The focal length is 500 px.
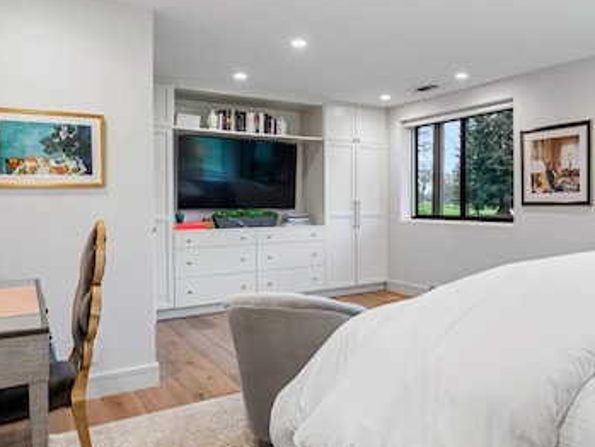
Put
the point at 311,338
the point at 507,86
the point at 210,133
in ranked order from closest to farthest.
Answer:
1. the point at 311,338
2. the point at 507,86
3. the point at 210,133

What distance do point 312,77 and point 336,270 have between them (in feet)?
7.74

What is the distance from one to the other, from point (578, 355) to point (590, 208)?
338cm

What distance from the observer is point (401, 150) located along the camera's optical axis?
619 centimetres

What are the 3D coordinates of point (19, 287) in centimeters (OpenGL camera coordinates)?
(-134, -30, -276)

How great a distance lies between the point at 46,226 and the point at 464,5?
2.80m

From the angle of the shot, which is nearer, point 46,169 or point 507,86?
point 46,169

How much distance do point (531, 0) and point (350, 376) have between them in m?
2.58

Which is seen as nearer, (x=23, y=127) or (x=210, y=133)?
(x=23, y=127)

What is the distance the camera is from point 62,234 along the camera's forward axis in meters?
3.17

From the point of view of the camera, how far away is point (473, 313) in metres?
1.31

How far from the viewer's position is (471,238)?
5198 millimetres

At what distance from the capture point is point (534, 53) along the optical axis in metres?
3.85

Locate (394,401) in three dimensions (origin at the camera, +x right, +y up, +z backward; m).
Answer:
(0.24, -0.43, -1.24)

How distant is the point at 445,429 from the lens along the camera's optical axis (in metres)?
1.09

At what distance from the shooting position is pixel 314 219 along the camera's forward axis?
246 inches

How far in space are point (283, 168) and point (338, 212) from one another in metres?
0.86

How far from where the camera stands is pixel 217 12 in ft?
10.9

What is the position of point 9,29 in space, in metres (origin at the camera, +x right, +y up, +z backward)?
(-1.55, 1.07, -2.99)

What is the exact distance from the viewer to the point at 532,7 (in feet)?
9.52

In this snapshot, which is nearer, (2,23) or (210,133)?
(2,23)

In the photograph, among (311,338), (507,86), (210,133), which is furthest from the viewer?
(210,133)

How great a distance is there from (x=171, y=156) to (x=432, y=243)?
3.01 meters
